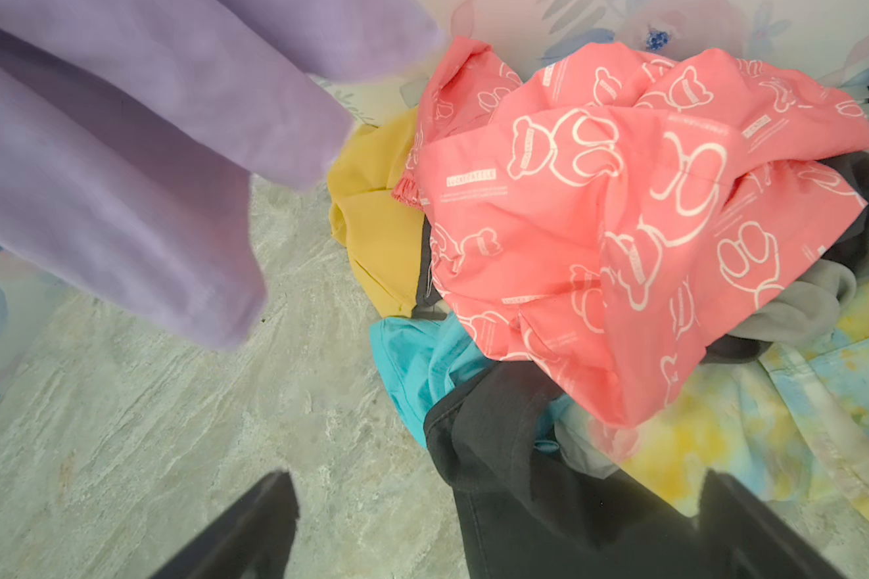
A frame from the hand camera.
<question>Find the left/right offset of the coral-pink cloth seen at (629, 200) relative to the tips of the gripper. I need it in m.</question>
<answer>0.060 meters right to line up with the coral-pink cloth seen at (629, 200).</answer>
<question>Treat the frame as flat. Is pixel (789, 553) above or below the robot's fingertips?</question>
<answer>Pixel (789, 553) appears below the robot's fingertips in the frame.</answer>
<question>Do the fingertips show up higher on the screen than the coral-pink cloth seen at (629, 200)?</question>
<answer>No.</answer>
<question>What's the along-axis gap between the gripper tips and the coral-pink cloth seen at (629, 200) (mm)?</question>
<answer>119 millimeters in the pointing direction.</answer>
